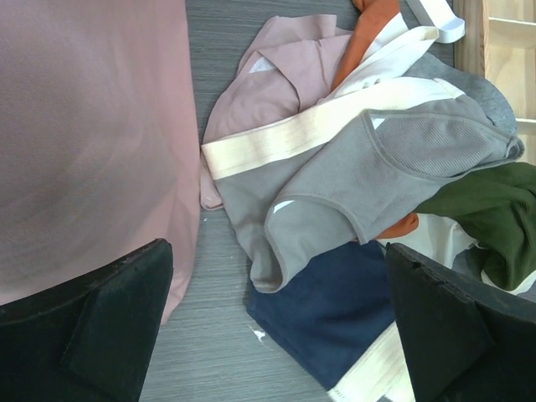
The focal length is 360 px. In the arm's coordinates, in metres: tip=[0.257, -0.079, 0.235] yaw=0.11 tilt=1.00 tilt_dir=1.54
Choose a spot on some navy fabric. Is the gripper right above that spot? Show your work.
Navy fabric: at (324, 317)
Where the gripper would land: (235, 244)
Gap right in the picture ≈ 0.089 m
Gap up in the picture ≈ -0.073 m
Picture right, in the arm's axes = (cos(yaw), sin(yaw)) = (cos(0.11), sin(0.11)) = (0.994, 0.110)
Picture up, in the arm's axes = (-sin(yaw), cos(yaw)) = (-0.110, 0.994)
Move = gap right × picture right + gap up × picture up = 0.089 × (0.994, 0.110) + (-0.073) × (-0.110, 0.994) = (0.096, -0.063) m
Target = tip + move = (0.257, -0.079) + (0.096, -0.063) = (0.353, -0.142) m
Distance to move = √(0.096² + (-0.063)²) = 0.115 m
Lined up (within 0.02 m)? 0.115 ≥ 0.02, so no
